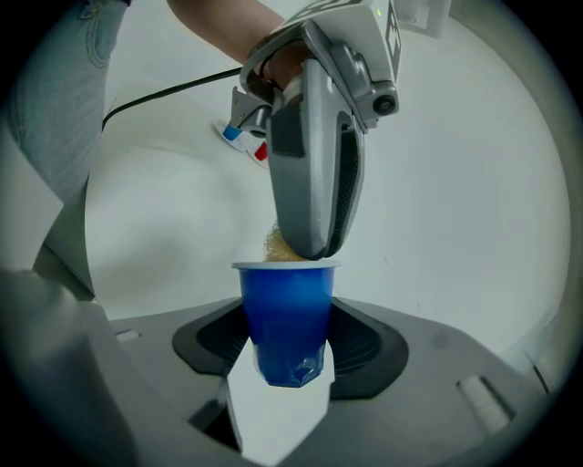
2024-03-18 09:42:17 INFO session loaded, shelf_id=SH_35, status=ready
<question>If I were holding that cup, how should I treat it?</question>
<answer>Keep it upright and grip its sides gently so it isn't crushed or tipped.</answer>
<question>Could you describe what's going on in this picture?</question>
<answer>A blue cup with a pale rim is held between the dark pads of a gripper, while a second gripper-like device reaches in from above, with something tan and textured just at the cup's rim. A person's arm and jeans show at the upper left. A plain white surface fills the background, with small blue and red items lying on it.</answer>
<question>between pixel (252, 306) and pixel (383, 150) which is further from camera</question>
<answer>pixel (383, 150)</answer>
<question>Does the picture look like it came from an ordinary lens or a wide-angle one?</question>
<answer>It looks like a wide fisheye lens, with curved edges and dark corners.</answer>
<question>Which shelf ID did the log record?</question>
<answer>The log recorded shelf ID SH_35.</answer>
